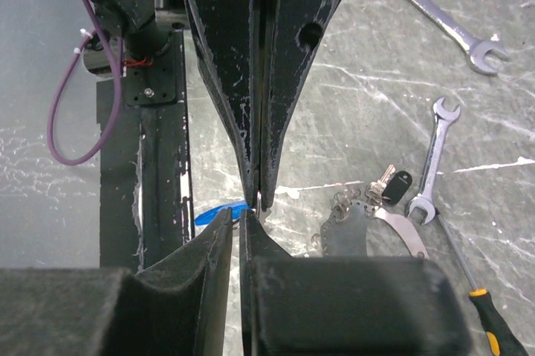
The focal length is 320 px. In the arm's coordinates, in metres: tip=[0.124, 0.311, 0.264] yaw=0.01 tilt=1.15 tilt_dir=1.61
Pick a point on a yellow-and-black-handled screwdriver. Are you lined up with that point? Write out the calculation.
Yellow-and-black-handled screwdriver: pixel (478, 294)
Where the gripper would land if lowered straight down: (261, 248)
Error right in the picture ≈ 0.238 m
Error up in the picture ≈ -0.052 m
Picture right, in the arm's axes = (cos(yaw), sin(yaw)) = (cos(0.01), sin(0.01)) = (1.000, 0.010)
Picture up, in the arm's axes = (-sin(yaw), cos(yaw)) = (-0.010, 1.000)
Move = error right × picture right + error up × picture up = 0.238 × (1.000, 0.010) + (-0.052) × (-0.010, 1.000) = (0.239, -0.050) m
Goal = tip + move = (0.124, 0.311) + (0.239, -0.050) = (0.363, 0.261) m
Distance to move = √(0.239² + (-0.050)²) = 0.244 m
Lined up (within 0.02 m)? 0.244 ≥ 0.02, so no
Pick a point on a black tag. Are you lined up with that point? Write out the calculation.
Black tag: pixel (400, 183)
Where the gripper would land if lowered straight down: (261, 248)
Error right in the picture ≈ 0.172 m
Error up in the picture ≈ 0.077 m
Picture right, in the arm's axes = (cos(yaw), sin(yaw)) = (cos(0.01), sin(0.01)) = (1.000, 0.010)
Picture up, in the arm's axes = (-sin(yaw), cos(yaw)) = (-0.010, 1.000)
Move = error right × picture right + error up × picture up = 0.172 × (1.000, 0.010) + 0.077 × (-0.010, 1.000) = (0.171, 0.079) m
Goal = tip + move = (0.124, 0.311) + (0.171, 0.079) = (0.295, 0.390) m
Distance to move = √(0.171² + 0.079²) = 0.188 m
Lined up (within 0.02 m)? 0.188 ≥ 0.02, so no
